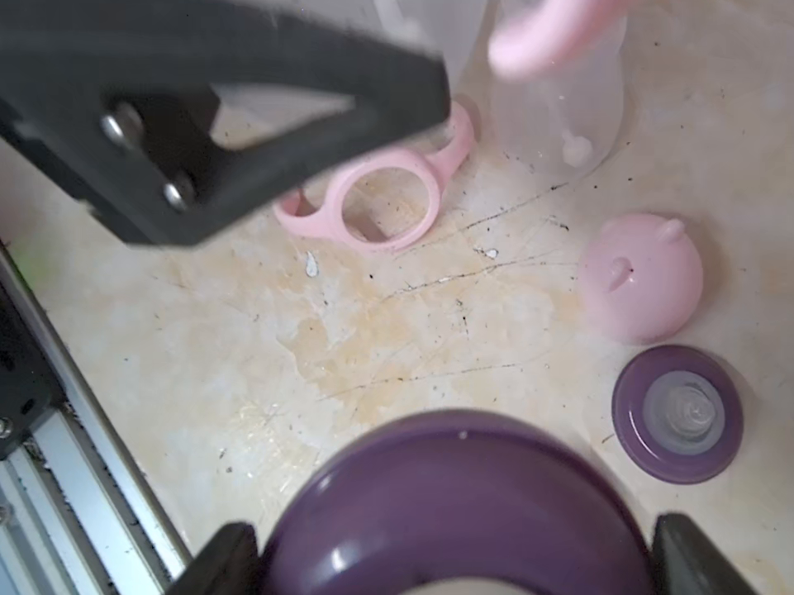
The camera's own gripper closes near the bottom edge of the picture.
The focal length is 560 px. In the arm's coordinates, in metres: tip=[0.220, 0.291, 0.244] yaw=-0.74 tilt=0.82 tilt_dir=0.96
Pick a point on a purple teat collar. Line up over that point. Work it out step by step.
Purple teat collar: at (422, 496)
Where the gripper would land: (451, 569)
Gap right in the picture ≈ -0.001 m
Gap up in the picture ≈ 0.011 m
Picture right, in the arm's axes = (cos(yaw), sin(yaw)) = (cos(-0.74), sin(-0.74)) = (0.738, -0.674)
Picture up, in the arm's axes = (-sin(yaw), cos(yaw)) = (0.674, 0.738)
Move = gap right × picture right + gap up × picture up = -0.001 × (0.738, -0.674) + 0.011 × (0.674, 0.738) = (0.007, 0.009) m
Target = tip + move = (0.220, 0.291) + (0.007, 0.009) = (0.227, 0.300) m
Length of the move = √(0.007² + 0.009²) = 0.011 m
Lined up to begin with (within 0.02 m)? 0.011 < 0.02, so yes
